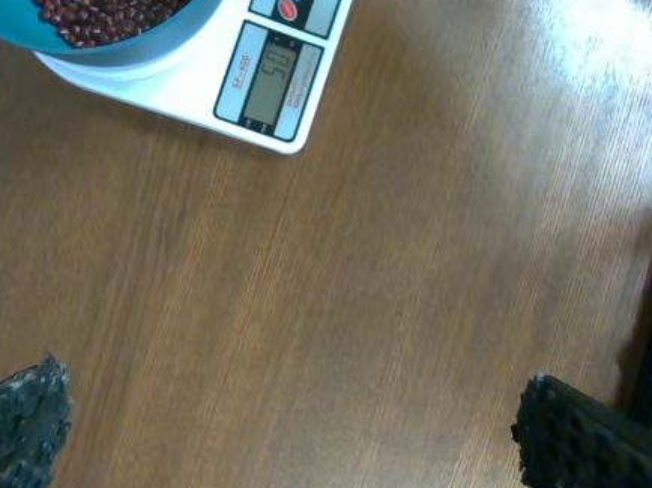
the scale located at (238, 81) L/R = left
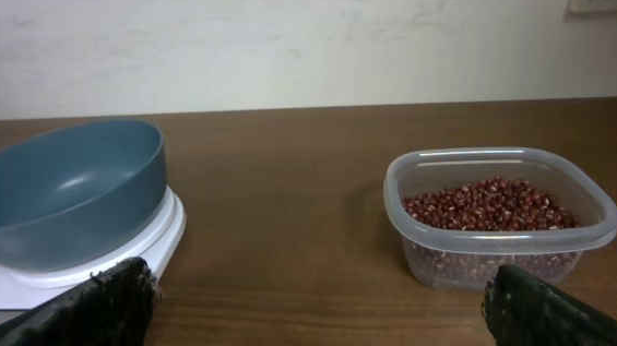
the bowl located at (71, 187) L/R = left
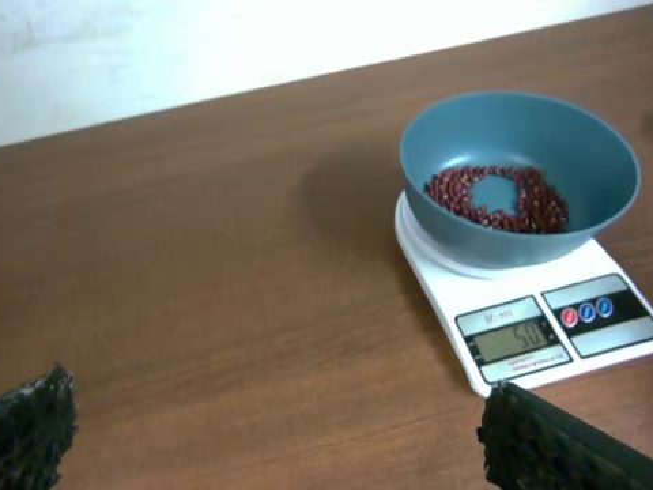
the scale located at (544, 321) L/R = right
